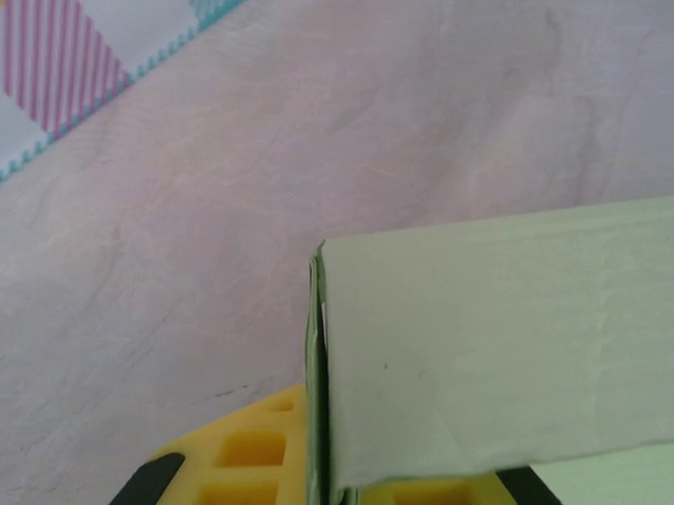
Q: Does pixel x=483, y=86 appear closer to the camera than pixel x=325, y=234 in this picture? Write 1 for yes and 0 for no.
A: 0
Q: how far away is pixel x=269, y=388 from the camera in this shot
Round it. Reply in plain English.
A: Maybe 8 inches.
Q: Range to pixel x=167, y=217? Round it. Reply in plain English.
A: The depth is 11 inches.
